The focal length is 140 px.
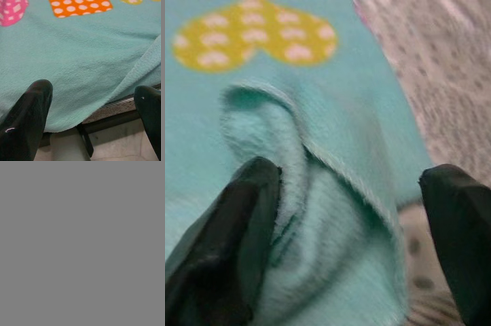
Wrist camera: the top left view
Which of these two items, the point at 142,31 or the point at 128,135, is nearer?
the point at 142,31

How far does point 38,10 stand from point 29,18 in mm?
30

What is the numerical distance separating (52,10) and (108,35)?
132 mm

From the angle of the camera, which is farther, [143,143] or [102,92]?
[143,143]

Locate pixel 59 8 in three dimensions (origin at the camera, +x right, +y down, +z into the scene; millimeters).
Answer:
(-44, -152, 290)

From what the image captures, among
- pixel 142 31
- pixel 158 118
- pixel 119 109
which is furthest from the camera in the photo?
pixel 119 109

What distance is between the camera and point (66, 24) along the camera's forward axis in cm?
26.3

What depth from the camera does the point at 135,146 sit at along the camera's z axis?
0.567 meters

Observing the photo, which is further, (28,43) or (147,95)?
(28,43)

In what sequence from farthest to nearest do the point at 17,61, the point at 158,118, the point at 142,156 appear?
the point at 142,156
the point at 17,61
the point at 158,118

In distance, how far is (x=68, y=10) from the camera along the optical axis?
11.35 inches

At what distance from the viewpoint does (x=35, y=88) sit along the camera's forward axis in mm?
83

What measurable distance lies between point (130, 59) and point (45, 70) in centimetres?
13.5

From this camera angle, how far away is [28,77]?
0.655 feet

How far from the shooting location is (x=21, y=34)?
0.243 m

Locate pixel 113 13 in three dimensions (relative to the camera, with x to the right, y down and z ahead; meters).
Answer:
(0.070, -0.143, 0.287)

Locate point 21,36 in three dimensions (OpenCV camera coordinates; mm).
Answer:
(-103, -77, 241)

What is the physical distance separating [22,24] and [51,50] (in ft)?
0.289

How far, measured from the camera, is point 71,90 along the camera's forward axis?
0.672ft

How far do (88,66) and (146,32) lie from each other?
0.140 m

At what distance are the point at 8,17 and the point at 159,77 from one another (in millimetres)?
299

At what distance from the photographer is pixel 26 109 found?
0.212ft

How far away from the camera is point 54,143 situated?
265 mm
